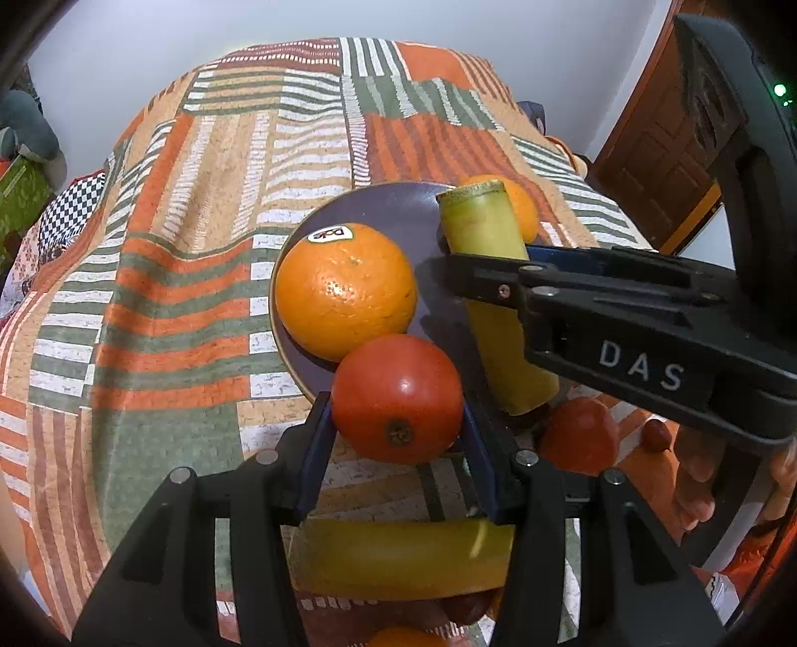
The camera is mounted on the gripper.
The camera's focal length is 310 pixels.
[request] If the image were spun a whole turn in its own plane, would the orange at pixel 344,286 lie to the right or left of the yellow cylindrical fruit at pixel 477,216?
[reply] Left
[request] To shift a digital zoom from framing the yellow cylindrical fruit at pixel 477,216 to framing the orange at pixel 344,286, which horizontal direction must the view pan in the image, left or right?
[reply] Left
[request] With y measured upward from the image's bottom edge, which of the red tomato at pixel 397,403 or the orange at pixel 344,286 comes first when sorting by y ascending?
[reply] The red tomato
